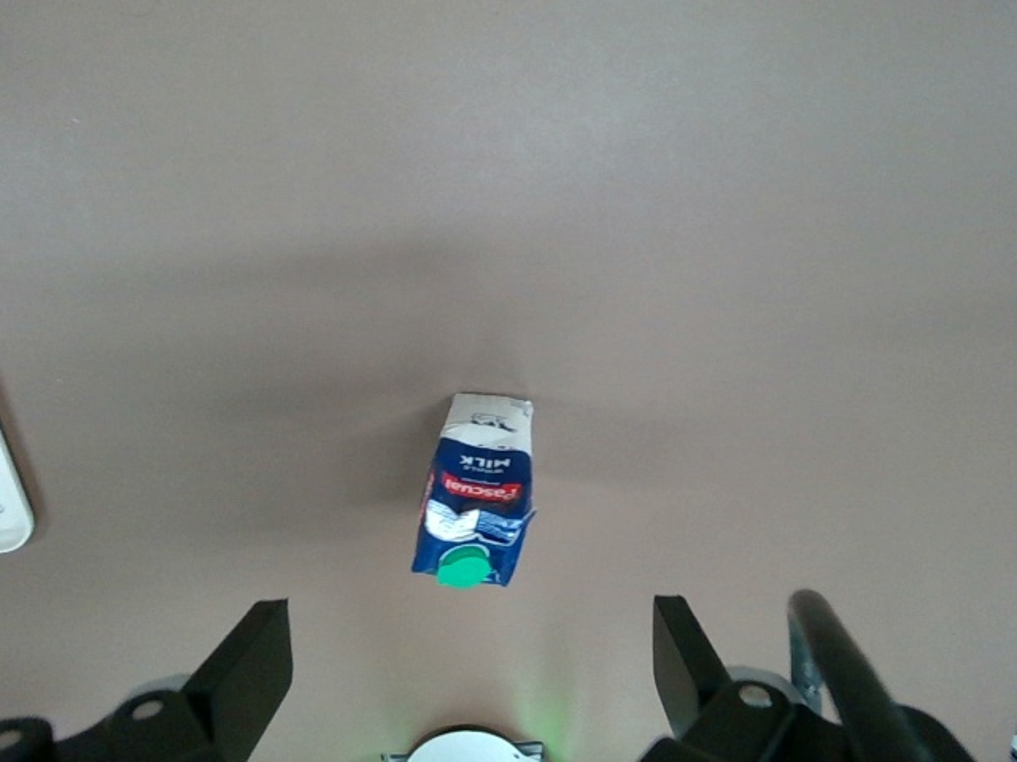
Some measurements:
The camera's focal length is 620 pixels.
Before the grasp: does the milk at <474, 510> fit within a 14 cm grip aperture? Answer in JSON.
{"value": true}

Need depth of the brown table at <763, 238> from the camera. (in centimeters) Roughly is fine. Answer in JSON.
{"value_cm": 54}

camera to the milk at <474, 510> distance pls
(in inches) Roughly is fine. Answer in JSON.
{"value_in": 15}

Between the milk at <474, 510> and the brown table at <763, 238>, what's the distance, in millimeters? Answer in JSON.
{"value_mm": 353}

